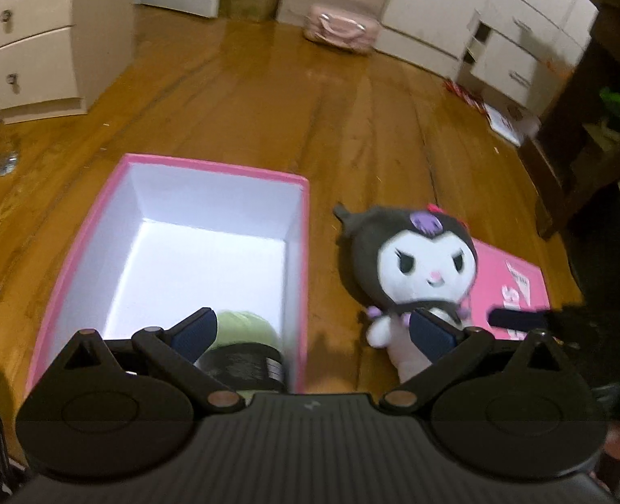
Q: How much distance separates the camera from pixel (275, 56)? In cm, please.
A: The depth is 76.6 cm.
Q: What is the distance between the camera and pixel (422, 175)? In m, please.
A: It's 0.555 m away.
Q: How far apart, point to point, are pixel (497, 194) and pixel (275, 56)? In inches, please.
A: My estimate is 28.4 in.
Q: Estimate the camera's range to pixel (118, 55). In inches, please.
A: It's roughly 20.0 in from the lens.
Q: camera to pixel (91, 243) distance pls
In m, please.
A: Roughly 0.220 m from the viewpoint.
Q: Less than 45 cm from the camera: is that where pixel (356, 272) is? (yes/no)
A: yes
